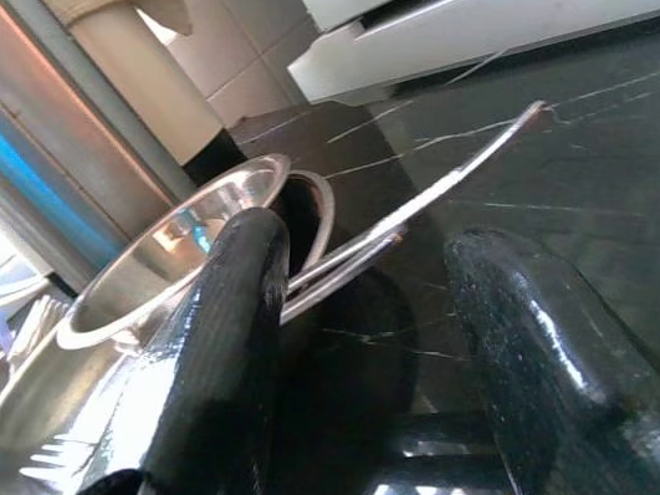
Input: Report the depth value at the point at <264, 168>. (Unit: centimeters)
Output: It's 23 centimeters away.
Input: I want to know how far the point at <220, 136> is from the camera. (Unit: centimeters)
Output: Depth: 43 centimeters.
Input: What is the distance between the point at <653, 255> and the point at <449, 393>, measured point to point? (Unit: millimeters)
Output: Close to 63 millimeters.
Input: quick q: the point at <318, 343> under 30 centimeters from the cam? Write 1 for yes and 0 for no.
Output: 1
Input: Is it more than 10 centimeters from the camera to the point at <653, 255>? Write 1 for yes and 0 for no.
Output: 1
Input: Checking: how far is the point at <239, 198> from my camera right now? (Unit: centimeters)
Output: About 26 centimeters.
